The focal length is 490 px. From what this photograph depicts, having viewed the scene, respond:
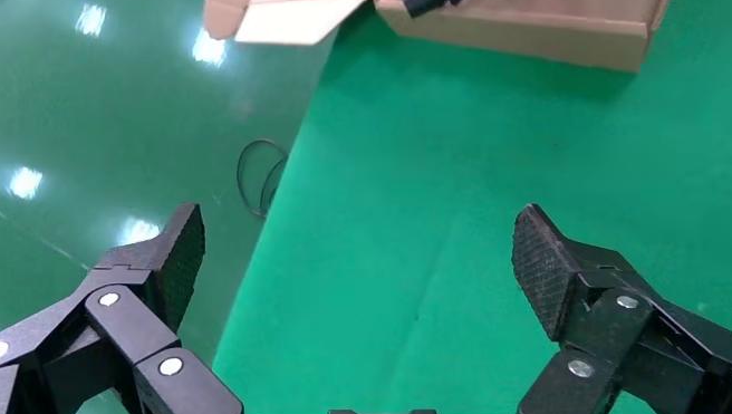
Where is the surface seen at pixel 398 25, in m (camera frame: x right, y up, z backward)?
(0.025, 0.142, -0.378)

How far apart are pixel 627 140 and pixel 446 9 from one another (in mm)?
147

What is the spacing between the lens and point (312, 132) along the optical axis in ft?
1.345

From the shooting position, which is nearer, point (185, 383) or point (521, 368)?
point (185, 383)

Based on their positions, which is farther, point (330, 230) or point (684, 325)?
point (330, 230)

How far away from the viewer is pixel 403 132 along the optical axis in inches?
14.97

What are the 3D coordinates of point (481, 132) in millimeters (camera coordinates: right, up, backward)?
(83, 54, -358)

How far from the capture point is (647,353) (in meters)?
0.107

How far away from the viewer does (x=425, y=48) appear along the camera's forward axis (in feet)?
1.258

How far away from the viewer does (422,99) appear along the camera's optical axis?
379 mm

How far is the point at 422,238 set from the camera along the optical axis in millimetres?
362

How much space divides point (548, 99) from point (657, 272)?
0.130m

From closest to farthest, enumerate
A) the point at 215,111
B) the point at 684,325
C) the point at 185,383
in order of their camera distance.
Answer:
the point at 185,383
the point at 684,325
the point at 215,111

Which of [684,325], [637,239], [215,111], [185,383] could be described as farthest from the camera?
[215,111]

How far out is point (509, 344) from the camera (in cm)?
33.0

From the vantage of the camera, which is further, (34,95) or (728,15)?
(34,95)

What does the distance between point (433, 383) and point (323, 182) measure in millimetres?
174

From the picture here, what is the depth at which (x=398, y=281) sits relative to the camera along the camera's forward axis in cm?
36.4

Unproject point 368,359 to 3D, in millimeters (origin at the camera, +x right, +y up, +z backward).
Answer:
(1, -113, -364)

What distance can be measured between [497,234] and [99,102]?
506 mm

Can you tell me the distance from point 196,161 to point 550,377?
18.68 inches

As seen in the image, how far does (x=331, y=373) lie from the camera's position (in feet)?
1.223

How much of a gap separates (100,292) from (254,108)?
1.319 ft
